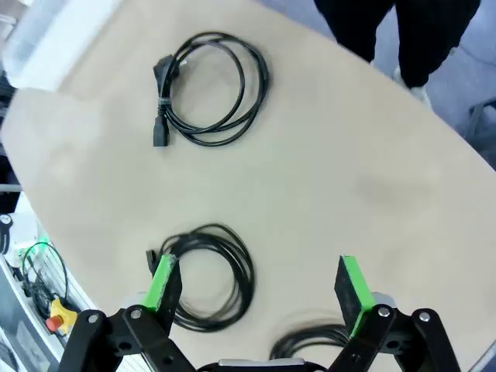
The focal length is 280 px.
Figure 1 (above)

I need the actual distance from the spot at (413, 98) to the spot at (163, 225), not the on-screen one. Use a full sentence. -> The direct distance between the spot at (413, 98) and the spot at (163, 225) works out to 0.402 metres.
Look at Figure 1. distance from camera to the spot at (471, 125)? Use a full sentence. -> The estimated depth of the spot at (471, 125) from the camera is 0.925 metres.
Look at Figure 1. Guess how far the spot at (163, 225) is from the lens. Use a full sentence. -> From where the picture was taken, the spot at (163, 225) is about 0.410 metres away.
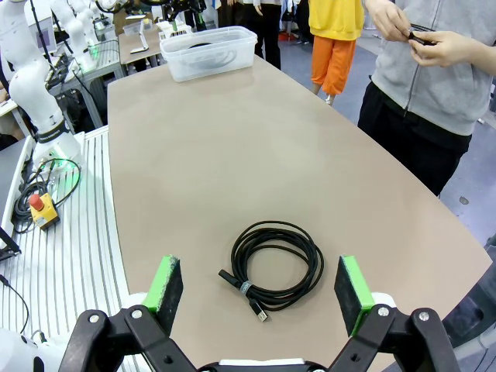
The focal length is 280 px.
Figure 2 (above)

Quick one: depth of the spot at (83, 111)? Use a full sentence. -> In camera coordinates, the spot at (83, 111) has a depth of 2.229 metres.
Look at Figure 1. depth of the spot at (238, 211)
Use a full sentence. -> Along the camera's viewing axis, the spot at (238, 211) is 0.379 metres out.
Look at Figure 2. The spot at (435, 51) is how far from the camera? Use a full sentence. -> The estimated depth of the spot at (435, 51) from the camera is 0.403 metres.
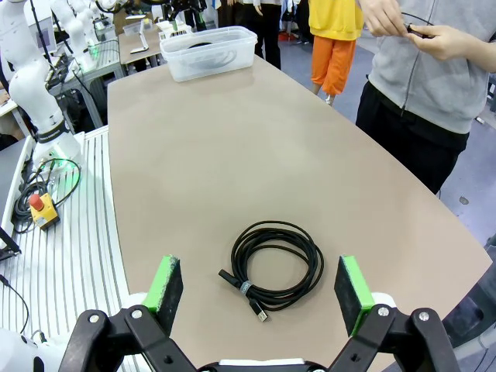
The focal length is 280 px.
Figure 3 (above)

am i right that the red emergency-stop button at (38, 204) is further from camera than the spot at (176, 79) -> no
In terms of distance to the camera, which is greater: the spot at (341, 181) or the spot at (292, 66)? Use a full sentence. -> Seen from the camera, of the spot at (341, 181) and the spot at (292, 66) the further one is the spot at (292, 66).
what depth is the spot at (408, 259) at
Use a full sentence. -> The spot at (408, 259) lies at roughly 0.407 metres from the camera.
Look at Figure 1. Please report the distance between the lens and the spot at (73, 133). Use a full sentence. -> The spot at (73, 133) appears at a camera distance of 0.477 metres.
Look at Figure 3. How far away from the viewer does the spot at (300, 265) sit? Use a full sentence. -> The scene depth at the spot at (300, 265) is 0.421 metres.
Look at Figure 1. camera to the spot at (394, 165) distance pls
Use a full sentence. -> The range from the camera to the spot at (394, 165) is 0.324 metres.
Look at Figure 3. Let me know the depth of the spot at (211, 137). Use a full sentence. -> Along the camera's viewing axis, the spot at (211, 137) is 0.659 metres out.
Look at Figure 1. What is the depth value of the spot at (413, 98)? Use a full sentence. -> The spot at (413, 98) appears at a camera distance of 0.316 metres.
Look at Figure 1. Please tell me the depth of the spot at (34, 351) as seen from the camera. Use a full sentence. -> The spot at (34, 351) lies at roughly 0.704 metres from the camera.
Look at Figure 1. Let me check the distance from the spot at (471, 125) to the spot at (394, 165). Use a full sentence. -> Between the spot at (471, 125) and the spot at (394, 165), the distance is 1.023 metres.
